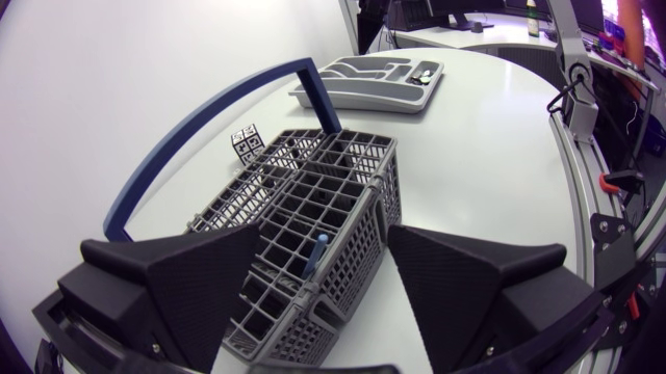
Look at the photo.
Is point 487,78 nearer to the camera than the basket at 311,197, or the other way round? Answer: That's the basket at 311,197.
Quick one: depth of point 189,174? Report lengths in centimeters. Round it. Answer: Approximately 56 cm.
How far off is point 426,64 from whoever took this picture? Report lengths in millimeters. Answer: Around 585 mm.
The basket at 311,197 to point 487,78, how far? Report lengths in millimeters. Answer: Close to 610 mm.
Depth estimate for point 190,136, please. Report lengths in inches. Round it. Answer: Roughly 5 in.
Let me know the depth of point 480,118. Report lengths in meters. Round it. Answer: Depth: 0.38 m.
